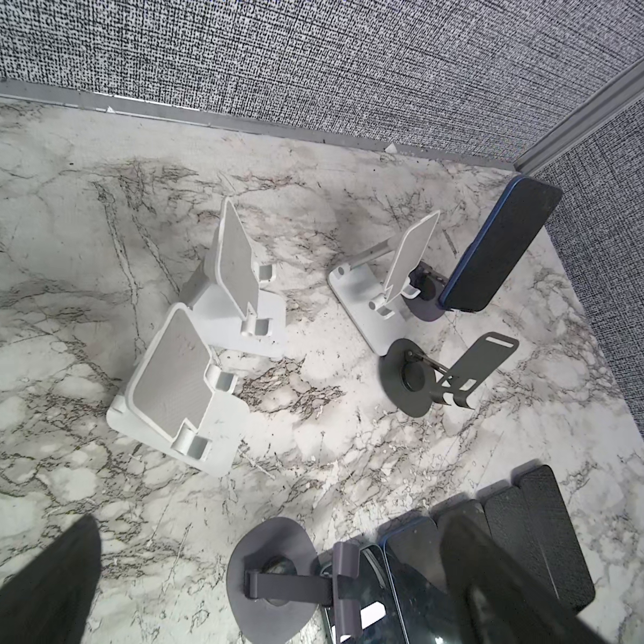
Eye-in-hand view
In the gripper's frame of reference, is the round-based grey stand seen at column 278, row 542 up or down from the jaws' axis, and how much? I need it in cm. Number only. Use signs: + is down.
20.5
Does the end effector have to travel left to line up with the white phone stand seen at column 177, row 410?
Yes
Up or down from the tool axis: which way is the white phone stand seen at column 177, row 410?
down
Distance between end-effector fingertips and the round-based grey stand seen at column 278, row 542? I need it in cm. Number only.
24.9
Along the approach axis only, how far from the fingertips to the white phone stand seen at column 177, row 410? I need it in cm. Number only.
12.7
